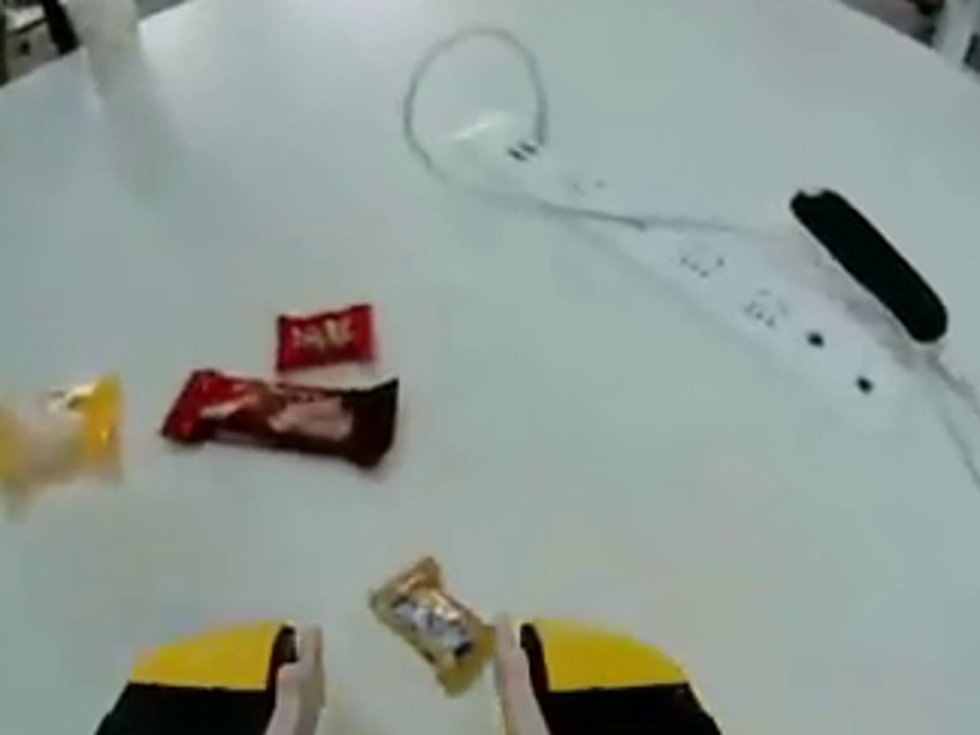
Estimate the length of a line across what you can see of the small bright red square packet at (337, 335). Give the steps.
Physical size ≈ 4.1 cm
Edge pixels: (279, 344), (372, 331)
Size in the image = sqrt((372 - 279)^2 + (344 - 331)^2) = 94 px
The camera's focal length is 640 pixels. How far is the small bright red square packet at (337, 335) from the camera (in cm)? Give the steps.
Distance = focal length * physical size / size in the image = 640 * 4.1 / 94 = 27.9 cm
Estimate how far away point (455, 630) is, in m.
0.197
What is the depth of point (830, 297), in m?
0.280
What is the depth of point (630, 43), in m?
0.474
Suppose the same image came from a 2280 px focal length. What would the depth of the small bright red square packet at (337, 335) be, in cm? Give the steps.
Distance = focal length * physical size / size in the image = 2280 * 4.1 / 94 = 99.4 cm
